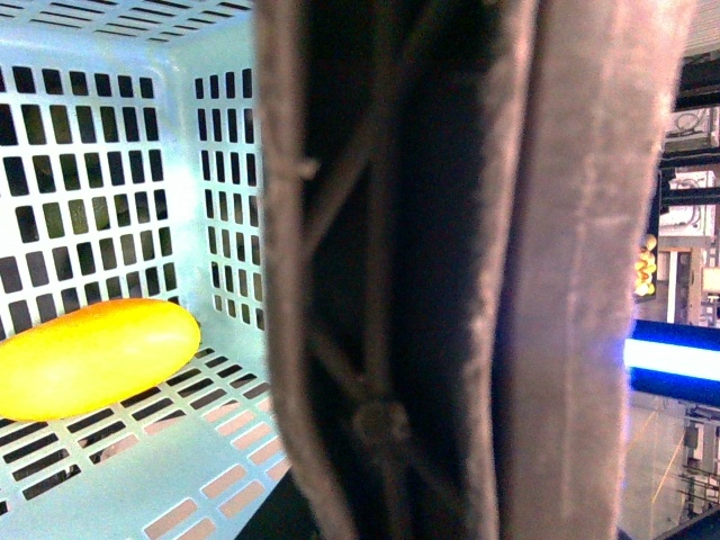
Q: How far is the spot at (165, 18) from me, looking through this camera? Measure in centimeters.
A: 22.5 cm.
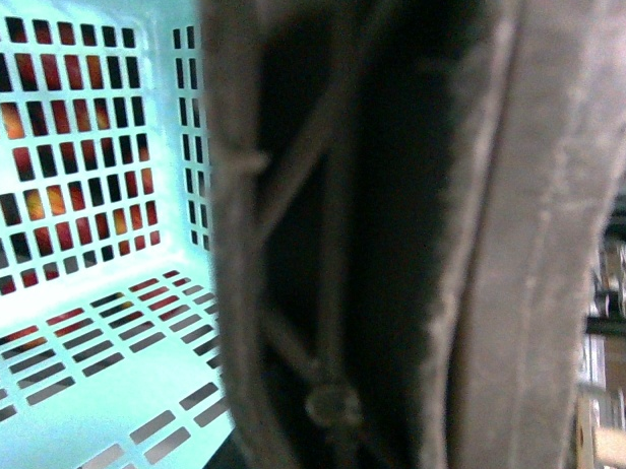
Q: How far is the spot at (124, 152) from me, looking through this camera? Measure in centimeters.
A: 29.8 cm.
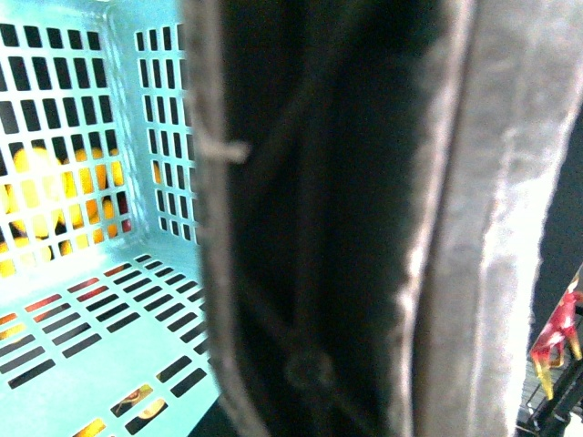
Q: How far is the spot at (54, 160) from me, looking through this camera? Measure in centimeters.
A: 27.6 cm.
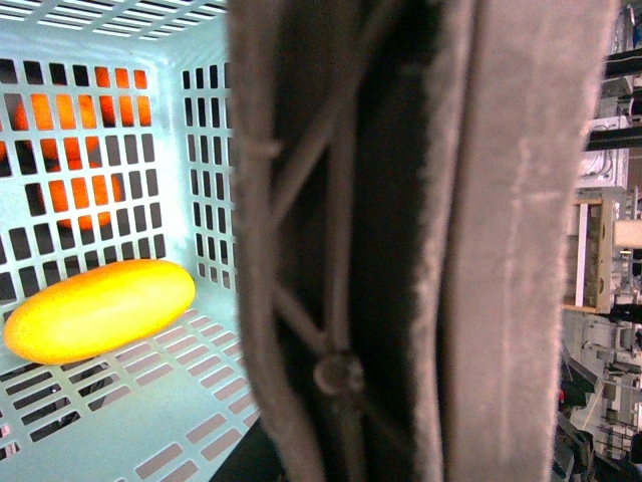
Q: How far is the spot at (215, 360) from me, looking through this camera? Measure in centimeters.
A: 29.5 cm.
